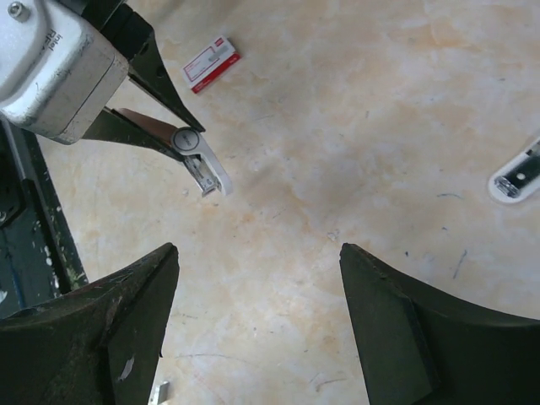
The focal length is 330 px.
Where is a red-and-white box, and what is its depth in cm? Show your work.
Position in the image: (220, 55)
Opposite edges: (187, 83), (231, 45)
Apparent size = √((231 − 187)² + (83 − 45)²) = 58 px
Actual size ≈ 6.7 cm
Distance from the camera = focal length × actual size / apparent size = 330 × 6.7 / 58 = 38.1 cm
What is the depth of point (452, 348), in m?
0.062
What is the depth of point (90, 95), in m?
0.117
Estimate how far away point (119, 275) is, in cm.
10.2
